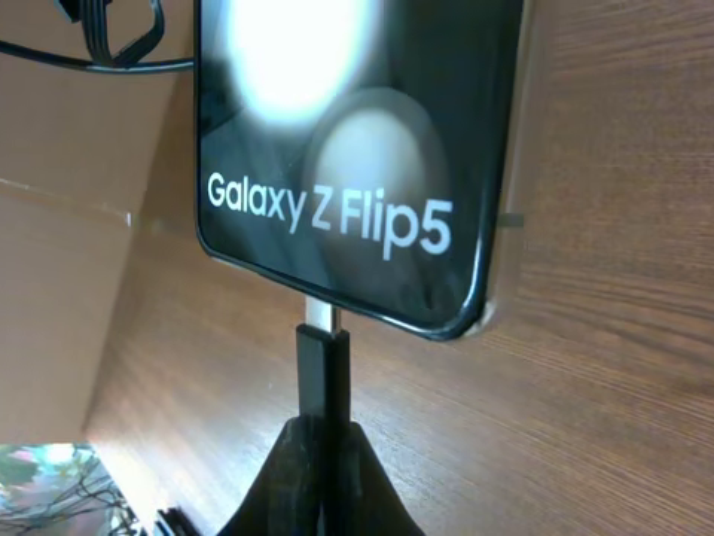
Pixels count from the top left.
How far is pixel [461, 386] from me, looking through this camera? -> 0.337 m
Depth check: is pixel [42, 180] in front of pixel [403, 302] from the camera's point of view? Yes or no? -> no
need distance pixel [325, 434] to pixel [42, 180] -> 0.784 m
Pixel [409, 359] and pixel [625, 191]: which is further from the camera? -> pixel [409, 359]
